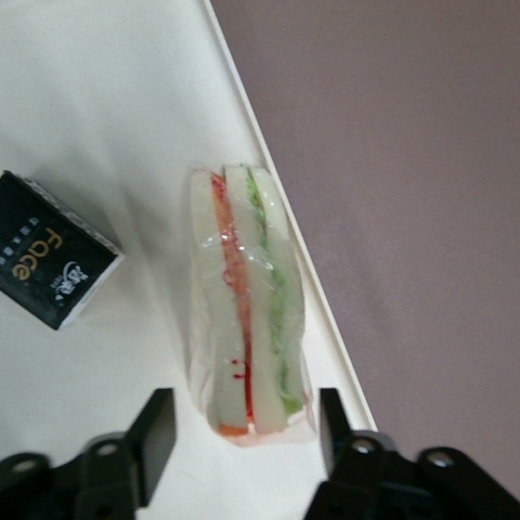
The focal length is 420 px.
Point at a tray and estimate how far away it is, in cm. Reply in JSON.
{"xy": [101, 100], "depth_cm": 24.3}
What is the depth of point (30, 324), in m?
0.25
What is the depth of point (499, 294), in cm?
27.7
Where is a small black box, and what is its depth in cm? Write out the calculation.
Pixel: (22, 238)
Edge pixels: (2, 291), (67, 209)
Size in the image = √((67 - 2)² + (291 - 209)²) = 105 px
True size ≈ 5.5 cm
Depth = focal length × true size / size in the image = 420 × 5.5 / 105 = 22.0 cm
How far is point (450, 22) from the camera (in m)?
0.26
